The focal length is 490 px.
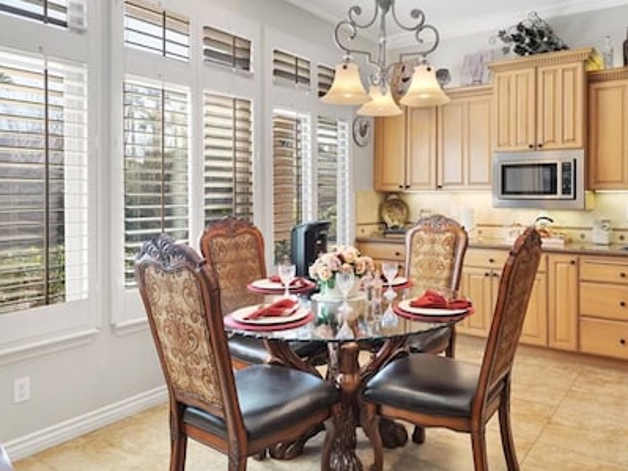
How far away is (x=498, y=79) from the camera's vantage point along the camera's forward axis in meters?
4.03

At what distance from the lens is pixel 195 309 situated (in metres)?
1.75

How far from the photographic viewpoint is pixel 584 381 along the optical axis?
3.37 m

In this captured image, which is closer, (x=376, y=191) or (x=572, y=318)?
(x=572, y=318)

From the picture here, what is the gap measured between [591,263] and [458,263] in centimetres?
133

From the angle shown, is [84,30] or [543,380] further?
[543,380]

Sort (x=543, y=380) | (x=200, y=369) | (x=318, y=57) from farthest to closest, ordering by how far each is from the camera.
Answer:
(x=318, y=57)
(x=543, y=380)
(x=200, y=369)

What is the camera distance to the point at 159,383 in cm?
330

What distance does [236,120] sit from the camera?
355 centimetres

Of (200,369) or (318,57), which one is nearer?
(200,369)

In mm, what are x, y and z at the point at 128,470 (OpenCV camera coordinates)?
(-857, 1096, 2548)

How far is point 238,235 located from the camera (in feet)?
10.2

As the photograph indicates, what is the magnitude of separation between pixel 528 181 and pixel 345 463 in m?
2.77

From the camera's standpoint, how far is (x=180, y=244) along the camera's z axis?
1.77 metres

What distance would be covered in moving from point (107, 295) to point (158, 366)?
61 cm

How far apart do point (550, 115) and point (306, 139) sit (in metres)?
2.04

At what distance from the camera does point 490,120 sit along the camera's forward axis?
4.19 meters

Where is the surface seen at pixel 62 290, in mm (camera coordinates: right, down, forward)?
(-1291, 274, 2773)

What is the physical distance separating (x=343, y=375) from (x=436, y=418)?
445 mm

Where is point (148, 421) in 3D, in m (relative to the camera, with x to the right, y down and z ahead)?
(-0.93, 1.05, 3.06)

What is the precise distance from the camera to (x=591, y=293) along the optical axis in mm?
3542

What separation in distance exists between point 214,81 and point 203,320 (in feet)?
7.01

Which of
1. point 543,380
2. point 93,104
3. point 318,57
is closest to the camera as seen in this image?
point 93,104
